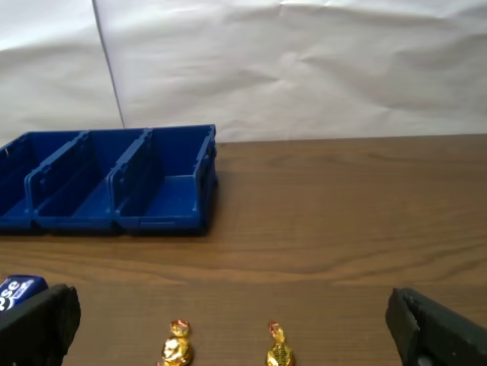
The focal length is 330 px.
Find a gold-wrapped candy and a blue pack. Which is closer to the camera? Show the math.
Gold-wrapped candy: at (176, 350), depth: about 24.7 cm
Blue pack: at (20, 286), depth: about 30.1 cm
Compare the depths: 24.7 < 30.1
Closer to the camera: gold-wrapped candy
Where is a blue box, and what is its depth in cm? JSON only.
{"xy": [86, 191], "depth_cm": 46.1}
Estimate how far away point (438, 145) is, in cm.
53.6
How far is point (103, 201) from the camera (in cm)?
45.0
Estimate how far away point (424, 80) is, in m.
0.525
